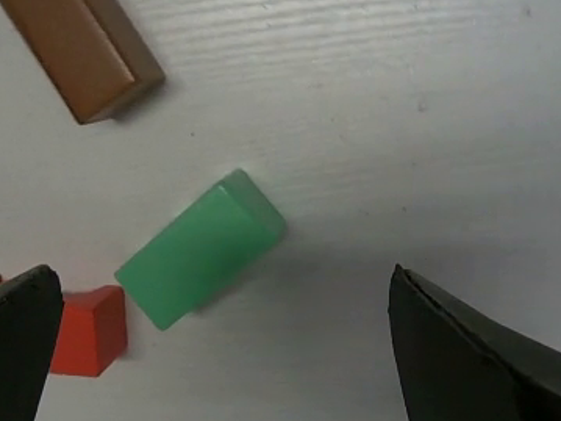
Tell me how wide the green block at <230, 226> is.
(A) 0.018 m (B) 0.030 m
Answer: (B)
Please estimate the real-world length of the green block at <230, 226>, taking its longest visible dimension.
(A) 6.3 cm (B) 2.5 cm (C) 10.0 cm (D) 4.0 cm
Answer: (A)
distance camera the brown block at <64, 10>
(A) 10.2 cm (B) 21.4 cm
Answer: (B)
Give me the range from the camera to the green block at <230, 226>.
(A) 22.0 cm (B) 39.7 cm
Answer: (A)
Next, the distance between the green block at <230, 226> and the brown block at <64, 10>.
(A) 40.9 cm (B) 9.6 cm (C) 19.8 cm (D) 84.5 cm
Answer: (B)
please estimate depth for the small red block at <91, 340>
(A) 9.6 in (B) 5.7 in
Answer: (A)
